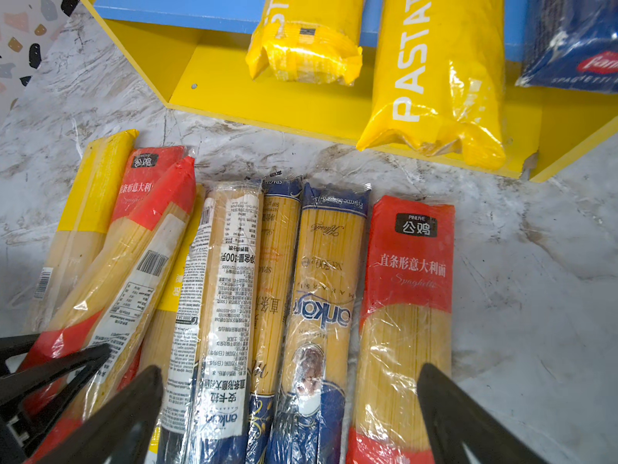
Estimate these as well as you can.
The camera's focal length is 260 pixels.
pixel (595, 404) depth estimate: 246 mm
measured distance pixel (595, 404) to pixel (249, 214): 351 mm
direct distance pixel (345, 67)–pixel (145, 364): 318 mm
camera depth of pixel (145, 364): 264 mm
